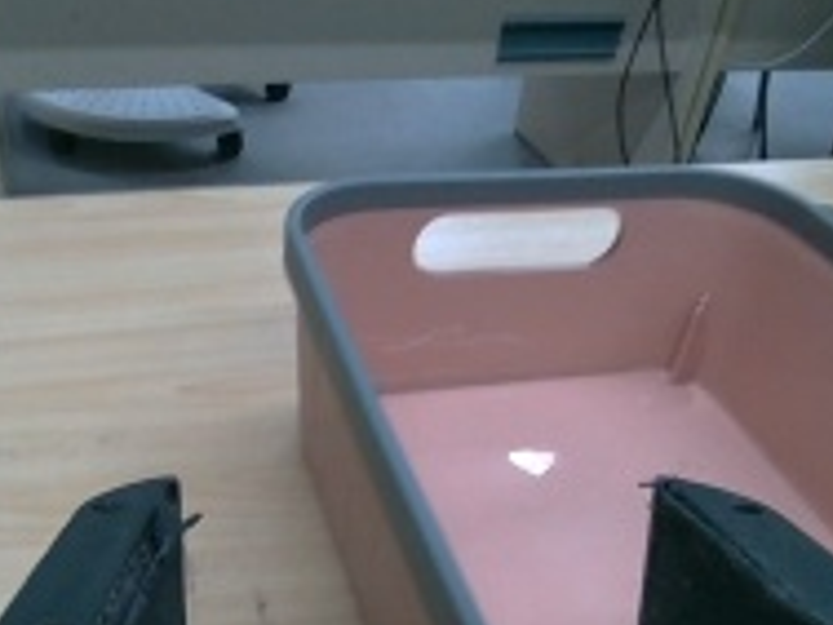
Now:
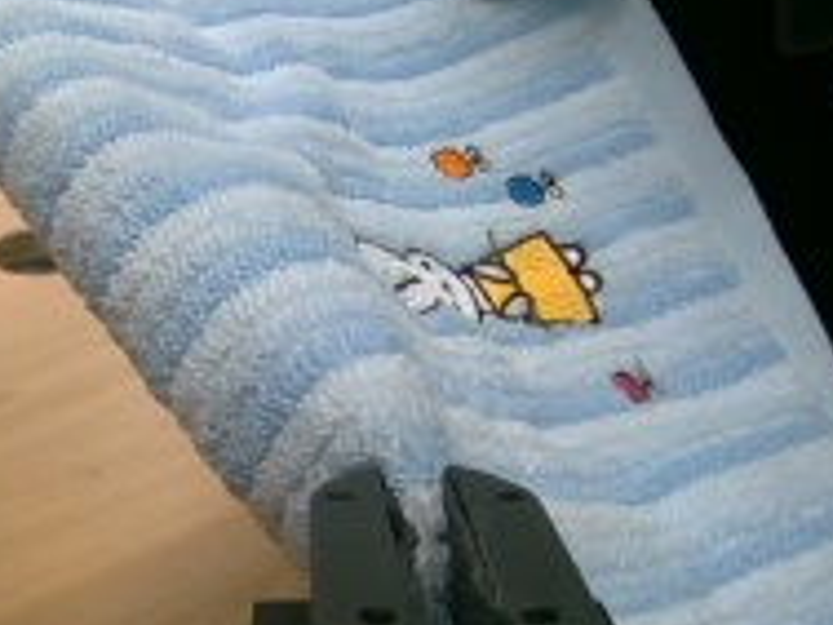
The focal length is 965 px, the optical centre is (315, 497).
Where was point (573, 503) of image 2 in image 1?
out of view
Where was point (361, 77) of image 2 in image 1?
out of view
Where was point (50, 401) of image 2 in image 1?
out of view
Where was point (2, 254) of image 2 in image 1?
hidden
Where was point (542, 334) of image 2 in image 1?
out of view
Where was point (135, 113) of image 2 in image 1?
out of view
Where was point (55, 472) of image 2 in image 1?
out of view
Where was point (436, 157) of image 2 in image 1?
out of view
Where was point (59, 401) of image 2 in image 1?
out of view
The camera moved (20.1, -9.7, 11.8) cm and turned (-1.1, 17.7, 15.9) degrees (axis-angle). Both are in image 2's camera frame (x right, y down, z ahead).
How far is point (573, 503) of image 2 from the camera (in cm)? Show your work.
In image 1: out of view, so can't triangulate
Estimated depth ≈ 16.2 cm
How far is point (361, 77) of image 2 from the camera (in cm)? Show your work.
In image 1: out of view, so can't triangulate
Estimated depth ≈ 19.5 cm
